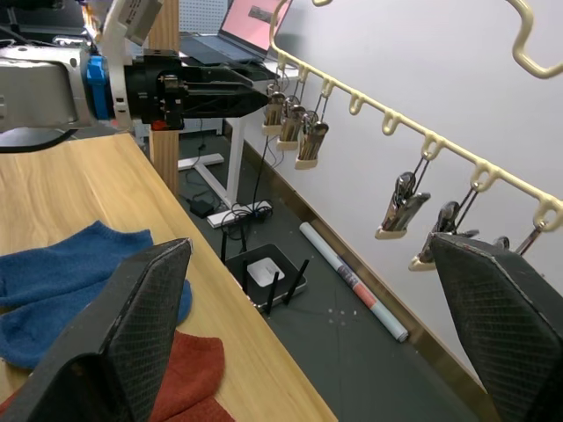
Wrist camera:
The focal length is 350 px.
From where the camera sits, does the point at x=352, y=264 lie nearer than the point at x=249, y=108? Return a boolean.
false
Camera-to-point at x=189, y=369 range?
32.6 centimetres
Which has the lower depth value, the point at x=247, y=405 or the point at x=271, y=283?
the point at x=247, y=405
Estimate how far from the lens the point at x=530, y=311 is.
6.5 centimetres
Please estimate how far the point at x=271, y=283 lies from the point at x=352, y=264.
33.3 centimetres
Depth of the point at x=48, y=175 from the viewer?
53.3 centimetres
